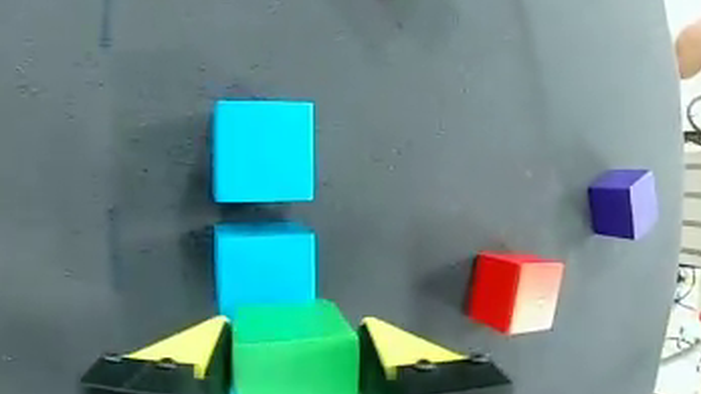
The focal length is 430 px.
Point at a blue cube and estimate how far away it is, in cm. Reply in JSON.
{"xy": [263, 138], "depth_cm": 12.6}
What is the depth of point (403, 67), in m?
0.169
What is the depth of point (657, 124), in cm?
21.7
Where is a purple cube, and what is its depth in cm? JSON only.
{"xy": [623, 194], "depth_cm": 17.2}
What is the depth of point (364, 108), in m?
0.165
